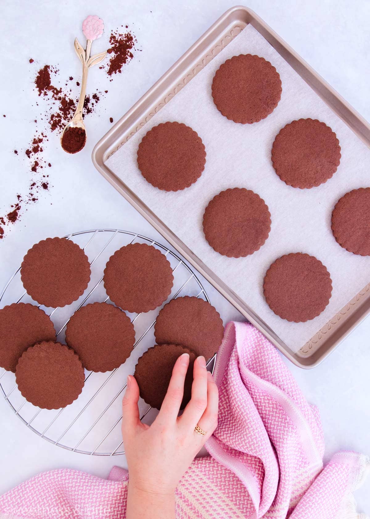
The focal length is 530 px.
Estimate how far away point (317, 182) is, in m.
0.550
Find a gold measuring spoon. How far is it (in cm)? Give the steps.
Position in the image: (87, 61)
Opposite edges: (71, 152), (95, 15)
Apparent size = sqrt((95 - 71)**2 + (152 - 15)**2) = 139 px
Actual size ~ 15.1 cm
Depth = focal length * actual size / apparent size = 530 * 15.1 / 139 = 57.6 cm
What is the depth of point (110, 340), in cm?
55.0
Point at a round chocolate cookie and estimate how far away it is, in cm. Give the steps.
Position in the image: (138, 277)
Opposite edges: (105, 266), (171, 289)
Apparent size = sqrt((171 - 105)**2 + (289 - 266)**2) = 70 px
Actual size ~ 7.2 cm
Depth = focal length * actual size / apparent size = 530 * 7.2 / 70 = 54.5 cm
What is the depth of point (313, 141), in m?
0.549
